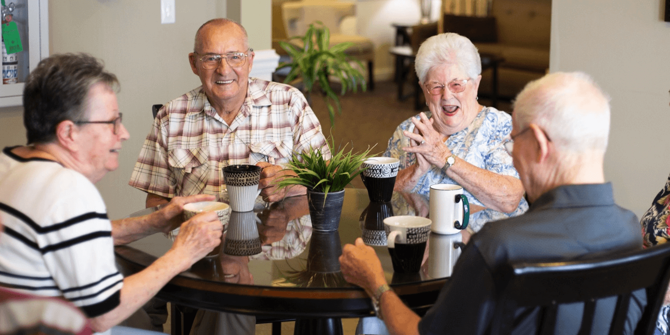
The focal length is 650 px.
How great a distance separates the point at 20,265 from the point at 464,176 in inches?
49.0

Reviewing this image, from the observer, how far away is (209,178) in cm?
222

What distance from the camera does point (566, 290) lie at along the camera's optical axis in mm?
988

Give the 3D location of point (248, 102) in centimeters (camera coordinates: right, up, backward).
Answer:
(-31, 23, -231)

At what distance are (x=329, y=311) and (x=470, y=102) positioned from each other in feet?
3.57

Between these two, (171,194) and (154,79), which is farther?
(154,79)

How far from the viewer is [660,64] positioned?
3.04 metres

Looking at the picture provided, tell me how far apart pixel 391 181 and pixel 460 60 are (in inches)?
19.9

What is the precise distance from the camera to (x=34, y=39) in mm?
2840

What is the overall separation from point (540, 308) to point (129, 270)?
0.88 meters

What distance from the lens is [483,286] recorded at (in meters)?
1.06

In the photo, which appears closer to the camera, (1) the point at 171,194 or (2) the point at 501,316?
(2) the point at 501,316

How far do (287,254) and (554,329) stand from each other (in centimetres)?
65

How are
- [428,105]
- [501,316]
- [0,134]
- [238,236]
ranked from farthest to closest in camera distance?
[0,134]
[428,105]
[238,236]
[501,316]

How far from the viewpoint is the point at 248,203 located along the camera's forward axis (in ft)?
5.93

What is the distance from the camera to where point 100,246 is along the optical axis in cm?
116

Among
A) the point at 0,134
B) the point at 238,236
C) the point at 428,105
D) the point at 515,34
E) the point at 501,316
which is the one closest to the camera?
the point at 501,316

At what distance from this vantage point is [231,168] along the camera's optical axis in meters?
1.79

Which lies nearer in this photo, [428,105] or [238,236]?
[238,236]

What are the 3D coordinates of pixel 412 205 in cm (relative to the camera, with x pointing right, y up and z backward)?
(23, -11, -190)

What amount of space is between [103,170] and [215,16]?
95.4 inches

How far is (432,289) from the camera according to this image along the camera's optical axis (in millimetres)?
1326

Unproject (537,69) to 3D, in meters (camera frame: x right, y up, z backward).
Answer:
(2.15, 1.04, -6.93)
